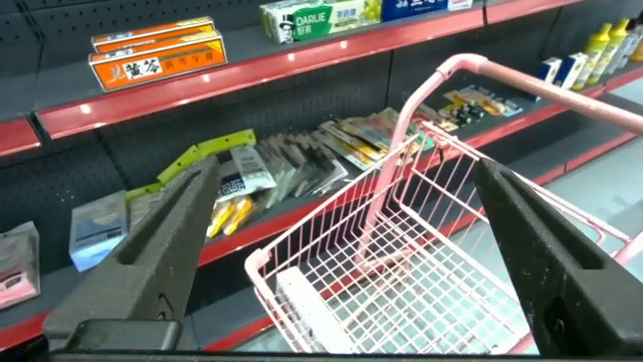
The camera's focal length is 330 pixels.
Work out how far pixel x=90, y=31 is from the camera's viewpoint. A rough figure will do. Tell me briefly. Pixel x=90, y=31 is at a depth of 28 inches.
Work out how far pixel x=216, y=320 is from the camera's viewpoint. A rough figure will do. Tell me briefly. Pixel x=216, y=320 is at a depth of 43 inches.
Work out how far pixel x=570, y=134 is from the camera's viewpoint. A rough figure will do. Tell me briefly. Pixel x=570, y=134 is at a depth of 66 inches.
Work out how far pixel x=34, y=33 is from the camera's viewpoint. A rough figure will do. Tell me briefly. Pixel x=34, y=33 is at a depth of 26 inches.
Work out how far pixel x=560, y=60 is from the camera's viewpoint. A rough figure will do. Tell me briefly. Pixel x=560, y=60 is at a depth of 45 inches.
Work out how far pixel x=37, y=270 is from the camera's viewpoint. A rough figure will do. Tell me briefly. Pixel x=37, y=270 is at a depth of 30 inches.
